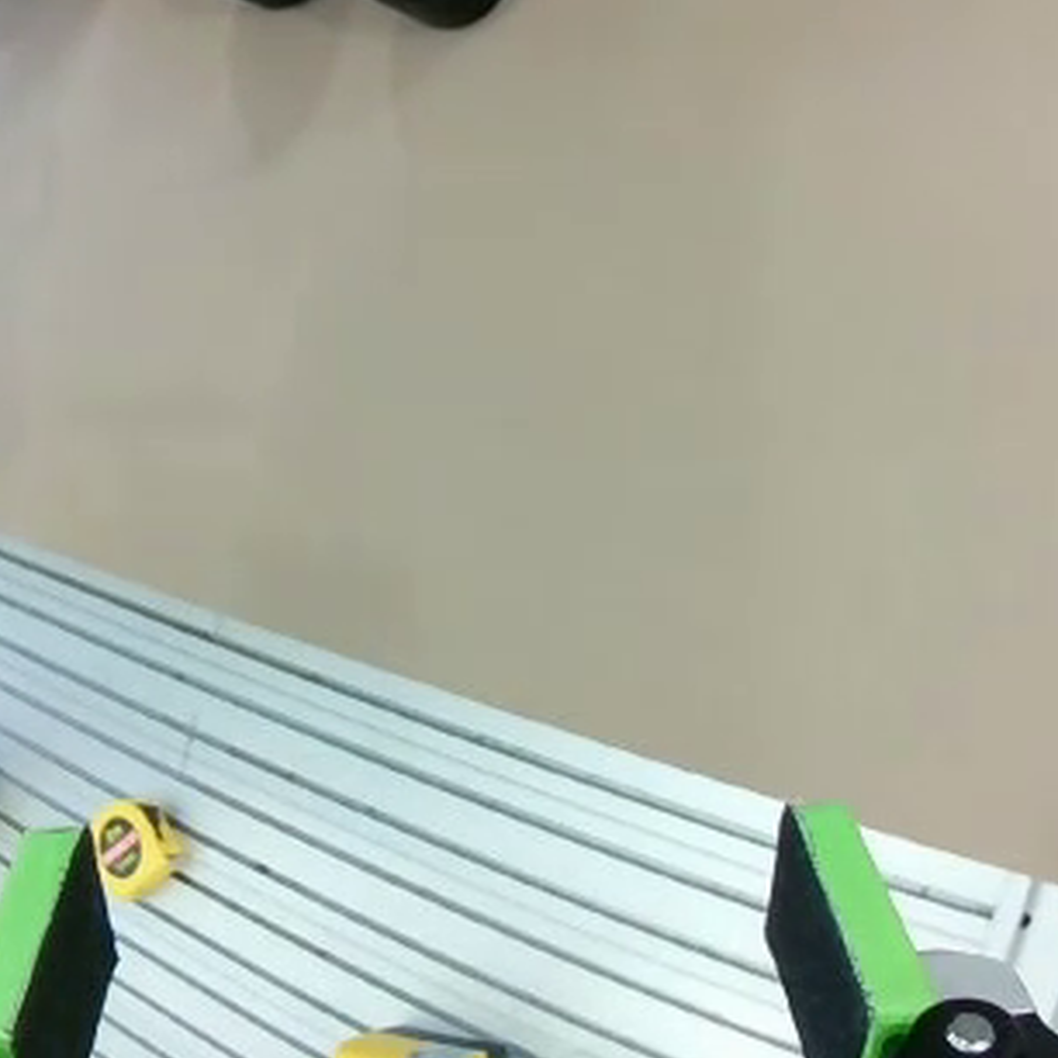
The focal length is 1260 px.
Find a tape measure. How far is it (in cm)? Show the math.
Location: (136, 841)
Edges: (124, 798), (150, 892)
Span in pixels = √((150 − 124)² + (892 − 798)²) = 98 px
True span ≈ 6.0 cm
Distance from the camera = focal length × true span / span in pixels = 1260 × 6.0 / 98 = 77.1 cm
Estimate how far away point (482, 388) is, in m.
0.510
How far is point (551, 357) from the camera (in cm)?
49.4
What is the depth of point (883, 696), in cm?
40.5
